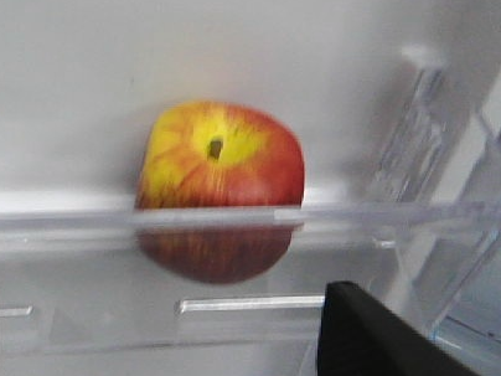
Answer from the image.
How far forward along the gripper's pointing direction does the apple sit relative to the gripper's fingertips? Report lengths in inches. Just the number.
5.1
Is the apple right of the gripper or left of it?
right
